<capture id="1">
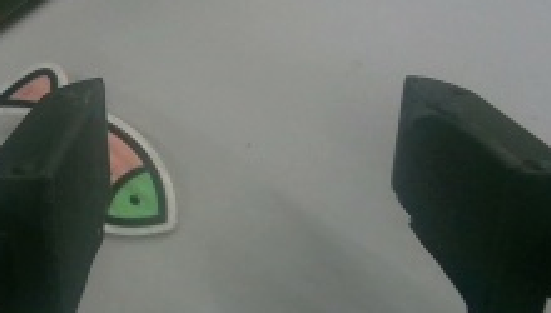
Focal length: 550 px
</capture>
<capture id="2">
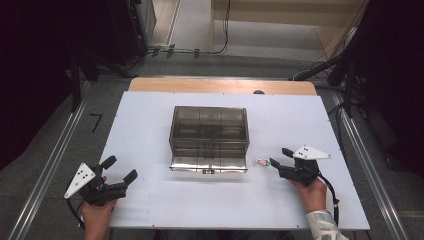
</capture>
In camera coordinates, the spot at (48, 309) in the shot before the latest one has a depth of seven centimetres.
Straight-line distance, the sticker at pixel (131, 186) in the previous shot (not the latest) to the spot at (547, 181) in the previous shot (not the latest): nine centimetres.
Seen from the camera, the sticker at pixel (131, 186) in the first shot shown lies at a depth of thirteen centimetres.
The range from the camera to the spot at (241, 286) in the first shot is twelve centimetres.
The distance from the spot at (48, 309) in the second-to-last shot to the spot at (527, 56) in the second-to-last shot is sixteen centimetres.
